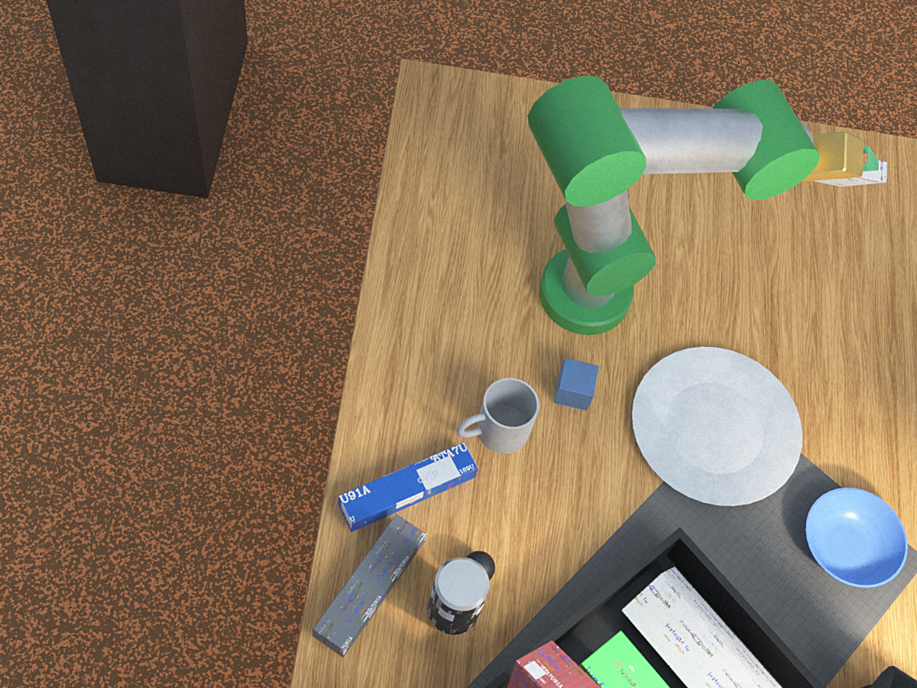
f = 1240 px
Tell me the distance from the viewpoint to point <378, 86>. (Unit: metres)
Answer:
2.90
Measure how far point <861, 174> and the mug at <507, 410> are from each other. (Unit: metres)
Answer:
0.58
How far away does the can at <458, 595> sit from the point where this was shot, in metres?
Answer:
1.48
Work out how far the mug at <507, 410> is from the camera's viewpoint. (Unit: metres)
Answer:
1.73
